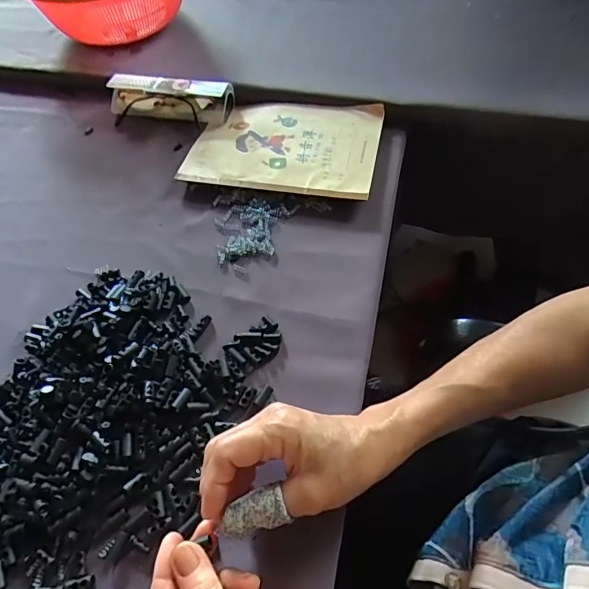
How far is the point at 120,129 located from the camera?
1.854 feet

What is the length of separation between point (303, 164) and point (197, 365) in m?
0.250

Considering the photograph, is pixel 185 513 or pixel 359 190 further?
pixel 359 190

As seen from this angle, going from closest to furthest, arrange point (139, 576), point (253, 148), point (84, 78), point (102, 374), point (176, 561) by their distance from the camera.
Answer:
point (176, 561)
point (139, 576)
point (102, 374)
point (253, 148)
point (84, 78)

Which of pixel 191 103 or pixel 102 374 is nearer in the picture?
pixel 102 374

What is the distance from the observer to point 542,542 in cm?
28.1

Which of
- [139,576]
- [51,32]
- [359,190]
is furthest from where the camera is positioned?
[51,32]

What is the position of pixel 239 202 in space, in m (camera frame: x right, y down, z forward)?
(-0.058, -0.099, 0.479)

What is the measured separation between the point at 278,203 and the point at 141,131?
22.5 cm

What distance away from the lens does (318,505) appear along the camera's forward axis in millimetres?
266

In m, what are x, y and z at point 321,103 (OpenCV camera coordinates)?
(0.032, -0.229, 0.539)

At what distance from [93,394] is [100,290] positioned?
115mm

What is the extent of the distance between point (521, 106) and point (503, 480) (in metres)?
0.732

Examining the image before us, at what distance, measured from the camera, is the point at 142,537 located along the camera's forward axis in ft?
1.036

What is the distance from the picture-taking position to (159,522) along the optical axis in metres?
0.318

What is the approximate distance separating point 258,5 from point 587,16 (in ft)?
1.588

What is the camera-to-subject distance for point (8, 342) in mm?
414

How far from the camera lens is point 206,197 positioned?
1.582ft

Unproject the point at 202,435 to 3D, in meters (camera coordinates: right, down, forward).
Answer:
(-0.072, 0.109, 0.347)

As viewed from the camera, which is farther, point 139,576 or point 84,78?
point 84,78

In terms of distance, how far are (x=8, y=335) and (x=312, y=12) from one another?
0.626 m

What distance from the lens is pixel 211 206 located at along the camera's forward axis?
479 mm

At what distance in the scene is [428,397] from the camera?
309 mm
